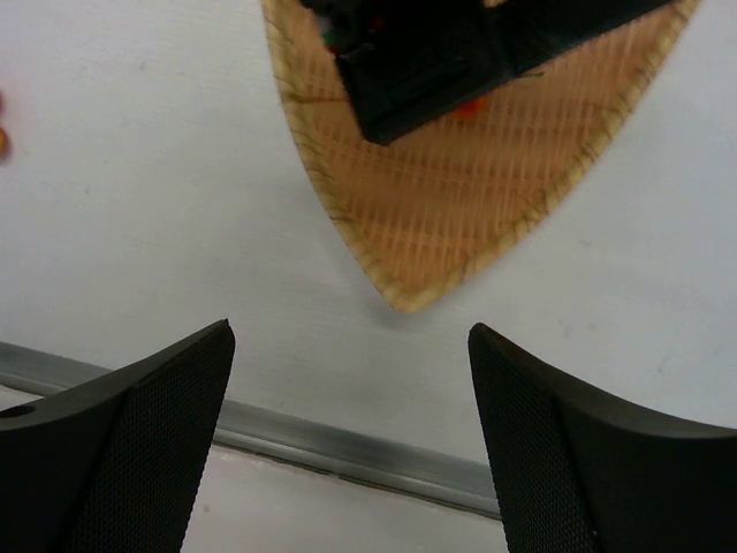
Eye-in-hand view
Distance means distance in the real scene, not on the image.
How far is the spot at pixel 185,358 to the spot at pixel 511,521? Around 9.0 cm.
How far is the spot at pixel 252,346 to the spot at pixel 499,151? Around 19.6 cm.
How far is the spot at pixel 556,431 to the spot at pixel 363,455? Around 24.1 cm.
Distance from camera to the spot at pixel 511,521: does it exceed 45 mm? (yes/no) yes
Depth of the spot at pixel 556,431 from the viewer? Somewhere near 8.2 cm.
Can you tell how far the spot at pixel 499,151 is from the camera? 26.2 cm from the camera.
